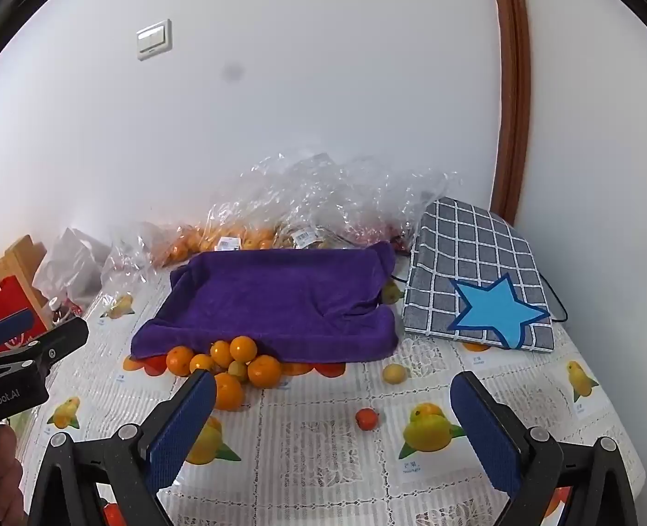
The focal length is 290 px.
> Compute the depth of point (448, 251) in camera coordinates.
Estimated at 0.46 m.
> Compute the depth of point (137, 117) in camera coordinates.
Estimated at 0.51 m.
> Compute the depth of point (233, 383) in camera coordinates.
Estimated at 0.28 m.
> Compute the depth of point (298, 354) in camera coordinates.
Estimated at 0.33 m.
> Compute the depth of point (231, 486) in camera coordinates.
Estimated at 0.20 m.
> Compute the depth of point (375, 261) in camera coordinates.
Estimated at 0.46 m.
